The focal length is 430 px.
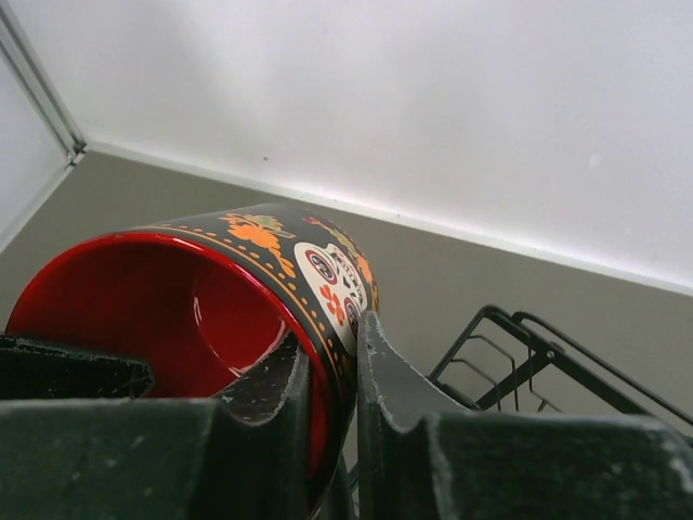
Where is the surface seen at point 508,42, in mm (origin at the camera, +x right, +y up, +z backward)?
(167, 227, -432)

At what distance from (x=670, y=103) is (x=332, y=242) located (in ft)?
1.567

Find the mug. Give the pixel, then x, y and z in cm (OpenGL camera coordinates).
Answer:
[218, 314], at (-5.7, -2.3, -18.8)

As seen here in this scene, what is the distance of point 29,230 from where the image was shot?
0.595 meters

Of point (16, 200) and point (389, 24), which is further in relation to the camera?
point (16, 200)

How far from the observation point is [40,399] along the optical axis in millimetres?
122

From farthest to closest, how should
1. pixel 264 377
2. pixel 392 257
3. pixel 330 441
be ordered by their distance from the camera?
pixel 392 257 > pixel 330 441 > pixel 264 377

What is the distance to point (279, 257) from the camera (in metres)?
0.120

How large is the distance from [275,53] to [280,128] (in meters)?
0.109

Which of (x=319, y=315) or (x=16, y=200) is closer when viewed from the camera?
(x=319, y=315)

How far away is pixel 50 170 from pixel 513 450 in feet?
2.735

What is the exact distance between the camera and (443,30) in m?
0.438

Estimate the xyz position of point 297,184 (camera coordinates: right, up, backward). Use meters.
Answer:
(-0.078, 0.125, -0.674)

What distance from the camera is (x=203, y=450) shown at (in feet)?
0.112

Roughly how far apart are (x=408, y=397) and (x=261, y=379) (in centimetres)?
3.0

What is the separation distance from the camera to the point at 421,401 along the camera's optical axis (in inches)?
2.94

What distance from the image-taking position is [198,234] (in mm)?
111

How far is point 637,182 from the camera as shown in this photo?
528mm
